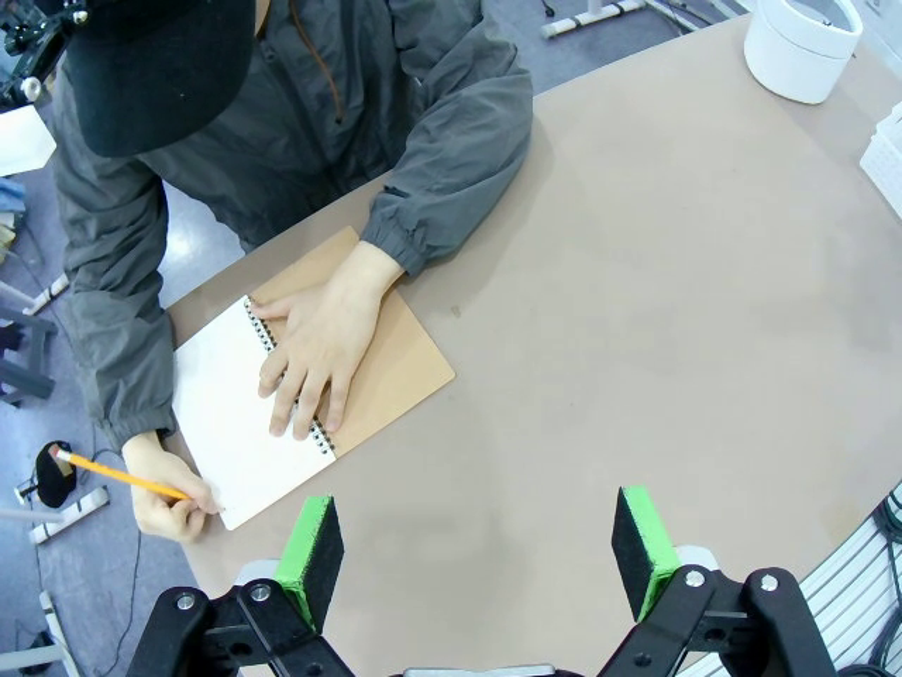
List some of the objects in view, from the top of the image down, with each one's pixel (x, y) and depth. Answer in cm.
- white cylindrical container: [798, 50]; 42.9 cm
- spiral notebook: [223, 421]; 49.3 cm

